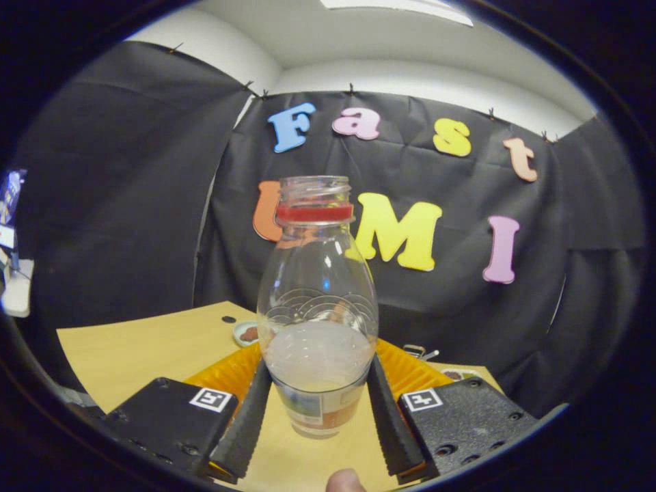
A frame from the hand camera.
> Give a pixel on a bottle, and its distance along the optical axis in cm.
x=318, y=307, 9.0 centimetres
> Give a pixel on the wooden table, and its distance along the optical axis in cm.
x=141, y=345, 41.5 centimetres
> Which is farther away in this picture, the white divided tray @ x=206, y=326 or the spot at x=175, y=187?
not visible
